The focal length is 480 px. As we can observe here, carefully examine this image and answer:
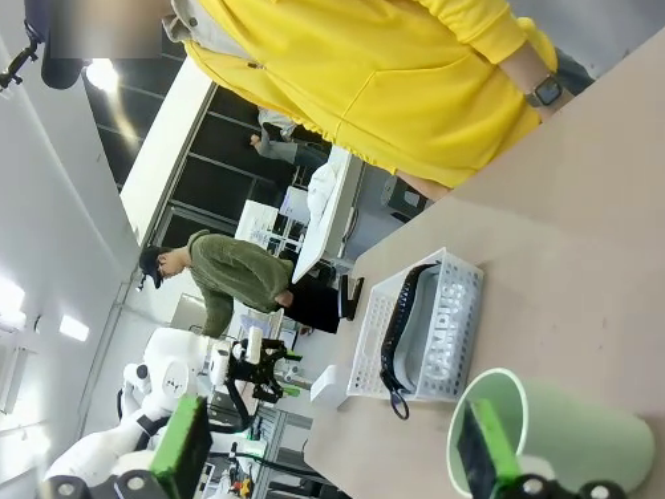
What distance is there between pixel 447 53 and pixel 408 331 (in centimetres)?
41.9

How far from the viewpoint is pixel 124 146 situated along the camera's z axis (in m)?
4.82

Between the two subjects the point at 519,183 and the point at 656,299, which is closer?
the point at 656,299

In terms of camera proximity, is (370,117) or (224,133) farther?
(224,133)

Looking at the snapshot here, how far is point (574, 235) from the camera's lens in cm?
53.2

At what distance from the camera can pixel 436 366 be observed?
60.6 cm

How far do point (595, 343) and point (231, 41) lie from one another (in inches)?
26.52

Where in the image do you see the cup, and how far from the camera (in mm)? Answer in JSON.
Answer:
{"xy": [551, 441], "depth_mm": 250}

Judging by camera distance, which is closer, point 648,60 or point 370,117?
point 648,60

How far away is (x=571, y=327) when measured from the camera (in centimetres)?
49.3

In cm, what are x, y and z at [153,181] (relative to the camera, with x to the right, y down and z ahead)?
(-200.9, -78.4, 516.5)

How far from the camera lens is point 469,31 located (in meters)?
0.60

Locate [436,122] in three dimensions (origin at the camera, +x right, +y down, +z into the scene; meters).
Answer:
(0.167, -0.203, 0.748)

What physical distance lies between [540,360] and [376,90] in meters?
0.46

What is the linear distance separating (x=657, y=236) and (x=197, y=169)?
5.21 meters

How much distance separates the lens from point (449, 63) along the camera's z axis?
27.12 inches

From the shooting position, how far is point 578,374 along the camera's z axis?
45.8cm

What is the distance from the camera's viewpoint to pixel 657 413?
1.070 feet
